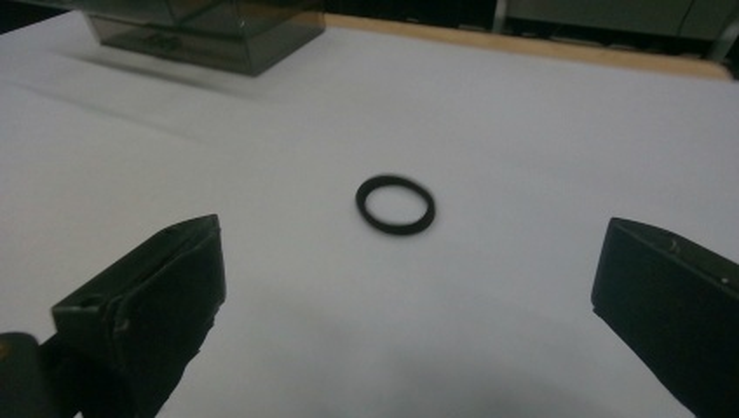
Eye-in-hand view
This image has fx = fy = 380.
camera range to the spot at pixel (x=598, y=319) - 175mm
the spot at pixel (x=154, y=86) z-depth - 363mm
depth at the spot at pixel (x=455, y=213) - 227mm
